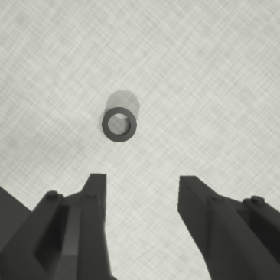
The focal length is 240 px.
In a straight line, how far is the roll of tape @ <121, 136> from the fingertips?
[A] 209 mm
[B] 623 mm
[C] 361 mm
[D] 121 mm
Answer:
[A] 209 mm
